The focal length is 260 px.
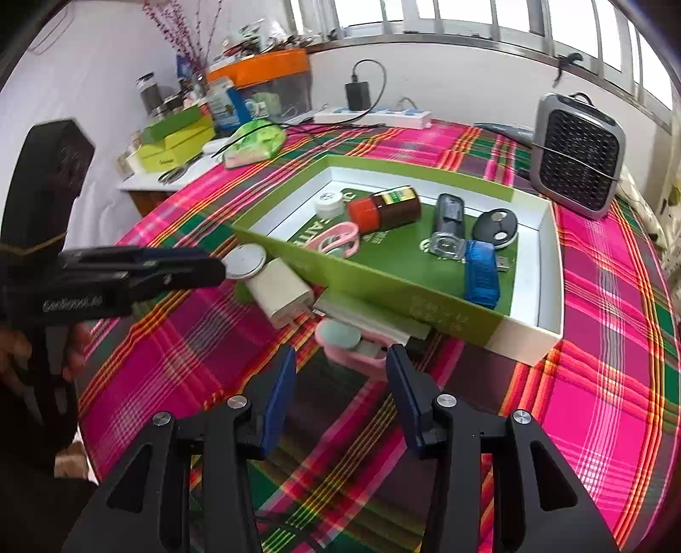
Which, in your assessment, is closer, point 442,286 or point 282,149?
point 442,286

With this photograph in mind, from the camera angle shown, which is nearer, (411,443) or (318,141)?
(411,443)

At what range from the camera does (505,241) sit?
0.540 feet

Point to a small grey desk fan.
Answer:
(579, 157)

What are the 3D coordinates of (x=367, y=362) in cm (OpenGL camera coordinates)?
(1.5, -4.0, -13.2)

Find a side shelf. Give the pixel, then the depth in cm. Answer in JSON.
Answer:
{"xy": [150, 182], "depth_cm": 54.5}

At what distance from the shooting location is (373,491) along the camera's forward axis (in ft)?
0.322

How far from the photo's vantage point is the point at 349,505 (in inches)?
3.71

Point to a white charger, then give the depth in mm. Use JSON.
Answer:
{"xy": [279, 293], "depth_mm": 164}

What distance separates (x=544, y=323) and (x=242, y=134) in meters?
0.534

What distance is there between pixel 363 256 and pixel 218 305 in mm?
122

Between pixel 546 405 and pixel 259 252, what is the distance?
0.212 meters

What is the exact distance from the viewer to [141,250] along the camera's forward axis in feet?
0.496

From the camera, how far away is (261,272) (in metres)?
0.175

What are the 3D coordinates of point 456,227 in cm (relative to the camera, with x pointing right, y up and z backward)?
(8.7, 4.3, -17.6)

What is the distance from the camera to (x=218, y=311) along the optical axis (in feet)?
0.619

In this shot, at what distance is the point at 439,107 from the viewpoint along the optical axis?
516 mm

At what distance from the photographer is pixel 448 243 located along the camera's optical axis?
177 millimetres

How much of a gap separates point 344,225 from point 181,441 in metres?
0.180

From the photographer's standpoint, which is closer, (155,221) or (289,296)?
(289,296)
